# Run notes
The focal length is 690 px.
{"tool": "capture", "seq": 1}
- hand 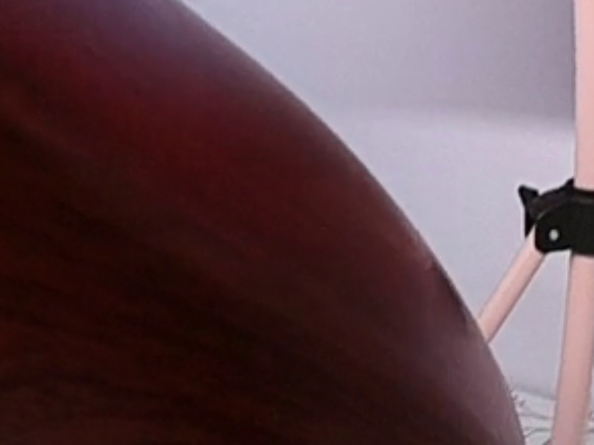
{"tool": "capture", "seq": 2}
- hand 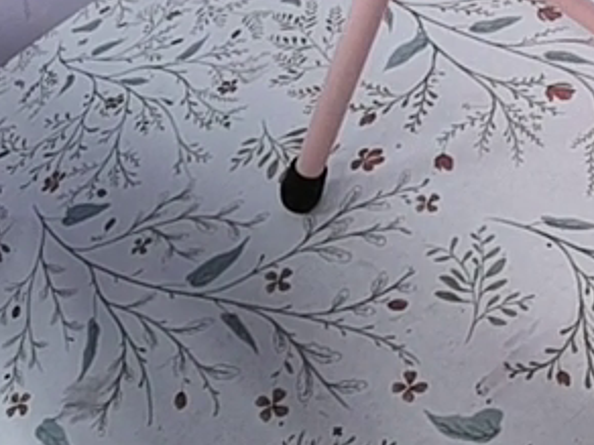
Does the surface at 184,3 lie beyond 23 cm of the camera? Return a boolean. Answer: True
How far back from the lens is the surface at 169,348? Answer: Approx. 30.2 cm.
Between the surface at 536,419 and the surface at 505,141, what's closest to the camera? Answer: The surface at 536,419.
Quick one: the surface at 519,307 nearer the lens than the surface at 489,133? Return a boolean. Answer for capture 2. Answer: True
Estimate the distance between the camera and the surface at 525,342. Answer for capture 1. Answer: Approx. 64.6 cm.
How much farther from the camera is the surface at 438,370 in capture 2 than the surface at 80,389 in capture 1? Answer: 18.8 cm.
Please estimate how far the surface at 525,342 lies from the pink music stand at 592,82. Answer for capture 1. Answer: Approx. 40.6 cm.
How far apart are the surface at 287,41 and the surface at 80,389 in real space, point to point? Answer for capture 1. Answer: Approx. 70.4 cm.
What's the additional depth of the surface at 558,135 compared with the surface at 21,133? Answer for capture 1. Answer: Approx. 51.8 cm.
